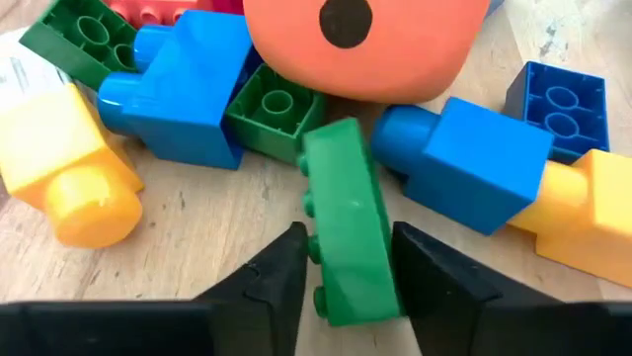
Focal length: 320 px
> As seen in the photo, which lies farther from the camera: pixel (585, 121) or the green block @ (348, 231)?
Pixel (585, 121).
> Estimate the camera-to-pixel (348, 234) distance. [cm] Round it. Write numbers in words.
Nine centimetres.
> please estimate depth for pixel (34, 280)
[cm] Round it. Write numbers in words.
Twelve centimetres.
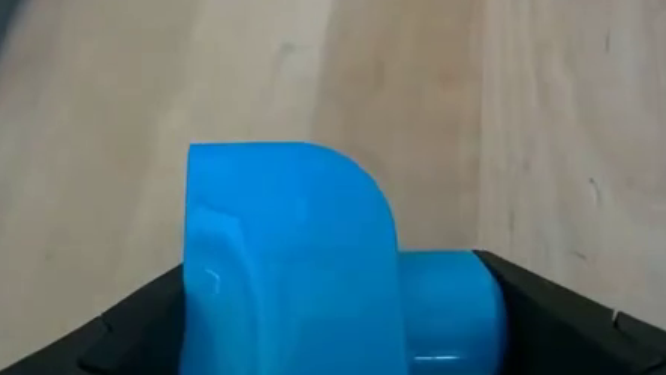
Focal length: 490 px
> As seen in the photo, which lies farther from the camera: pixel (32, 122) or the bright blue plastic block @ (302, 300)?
Pixel (32, 122).
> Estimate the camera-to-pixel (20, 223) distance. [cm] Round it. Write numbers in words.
Thirteen centimetres.
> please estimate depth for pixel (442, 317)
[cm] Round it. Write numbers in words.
Nine centimetres.
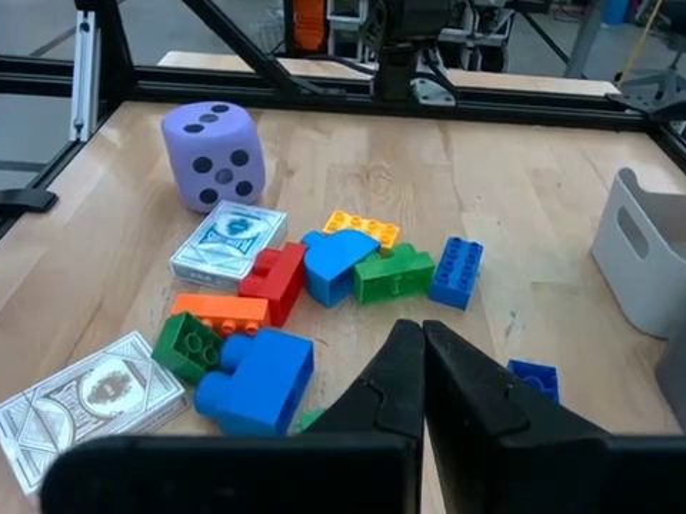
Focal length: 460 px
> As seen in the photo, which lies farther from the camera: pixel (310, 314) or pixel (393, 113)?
Pixel (393, 113).
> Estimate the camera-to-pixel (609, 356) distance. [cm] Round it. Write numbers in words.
Thirty-four centimetres.
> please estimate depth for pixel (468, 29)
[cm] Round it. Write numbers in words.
Two hundred one centimetres.
